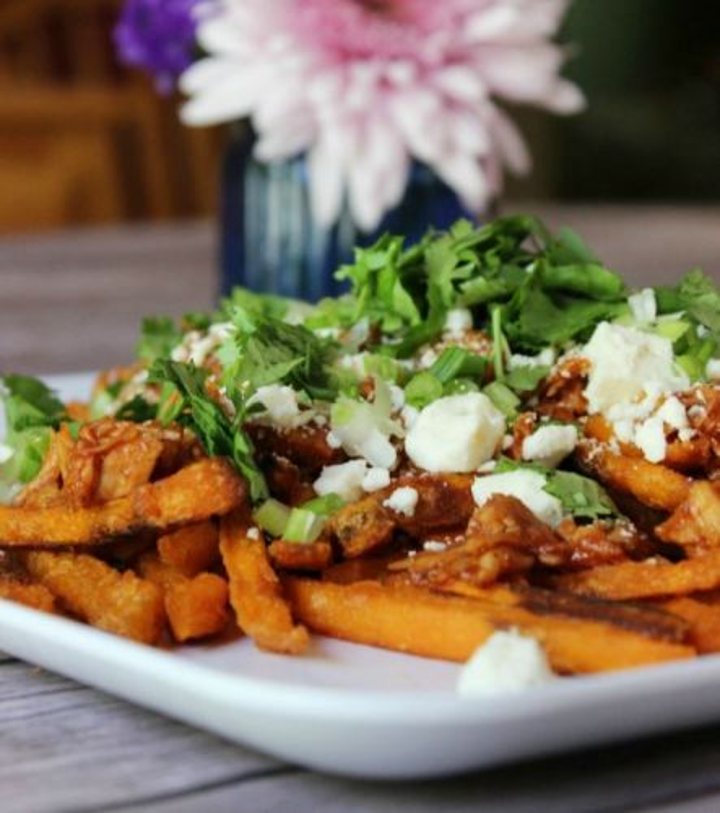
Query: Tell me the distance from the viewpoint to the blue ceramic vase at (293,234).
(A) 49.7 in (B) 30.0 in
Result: B
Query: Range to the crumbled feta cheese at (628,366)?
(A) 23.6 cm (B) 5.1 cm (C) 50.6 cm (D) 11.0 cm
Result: C
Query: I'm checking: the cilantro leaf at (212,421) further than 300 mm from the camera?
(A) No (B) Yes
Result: B
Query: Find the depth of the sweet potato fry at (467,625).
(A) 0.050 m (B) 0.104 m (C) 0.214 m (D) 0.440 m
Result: D
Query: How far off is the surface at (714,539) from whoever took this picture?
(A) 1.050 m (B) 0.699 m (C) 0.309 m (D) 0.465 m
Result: D
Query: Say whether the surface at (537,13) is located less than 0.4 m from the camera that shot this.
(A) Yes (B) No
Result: B
